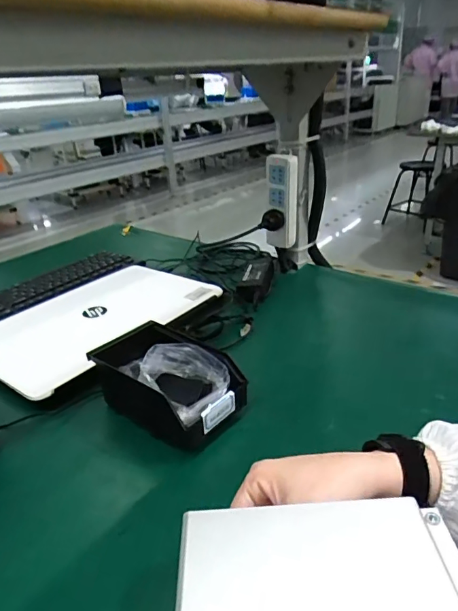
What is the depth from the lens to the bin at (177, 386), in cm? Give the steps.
Edge pixels: (104, 344), (232, 424)
Actual size across the line of sight ≈ 18.4 cm
Size in the image = sqrt((232 - 104)^2 + (424 - 344)^2) = 151 px
Focal length ≈ 460 px
Depth = focal length * actual size / size in the image = 460 * 18.4 / 151 = 56.1 cm
